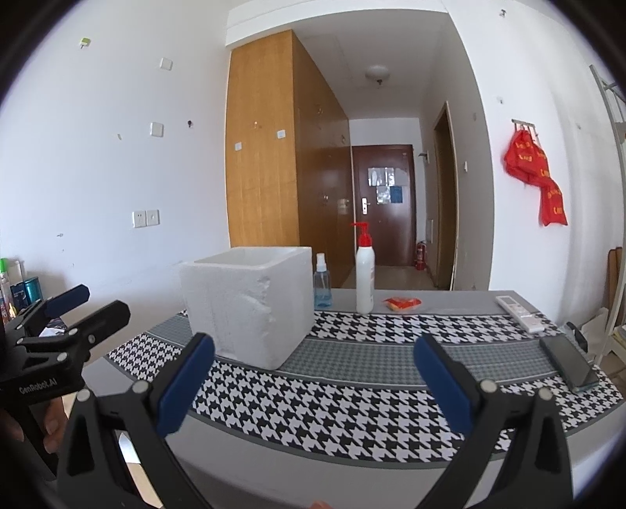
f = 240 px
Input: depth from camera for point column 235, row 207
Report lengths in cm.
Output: Approximately 169.4cm.
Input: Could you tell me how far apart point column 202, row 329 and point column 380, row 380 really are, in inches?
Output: Estimated: 11.6in.
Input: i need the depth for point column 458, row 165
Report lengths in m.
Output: Close to 1.655m.
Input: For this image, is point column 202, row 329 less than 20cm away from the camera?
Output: no
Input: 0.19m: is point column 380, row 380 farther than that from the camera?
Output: yes
